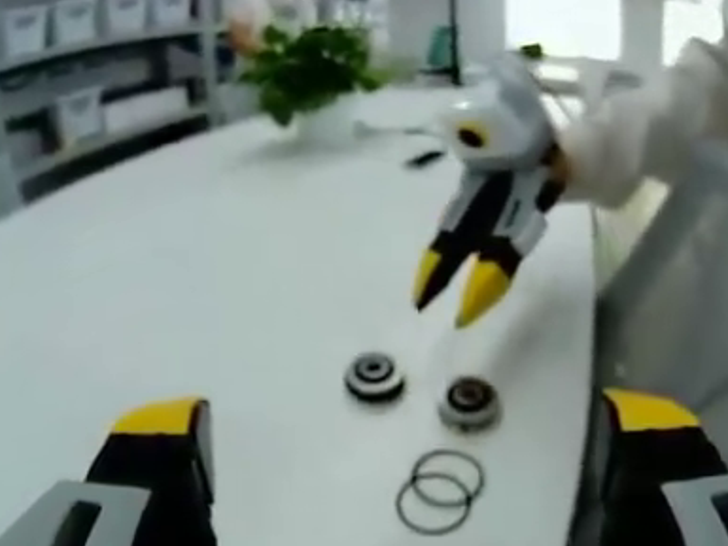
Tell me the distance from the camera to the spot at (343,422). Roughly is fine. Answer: ~28cm
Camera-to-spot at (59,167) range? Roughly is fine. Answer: ~198cm
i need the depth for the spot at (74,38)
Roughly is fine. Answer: ~143cm
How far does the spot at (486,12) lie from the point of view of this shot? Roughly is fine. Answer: ~410cm
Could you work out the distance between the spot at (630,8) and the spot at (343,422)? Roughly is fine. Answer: ~535cm
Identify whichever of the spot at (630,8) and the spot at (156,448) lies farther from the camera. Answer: the spot at (630,8)
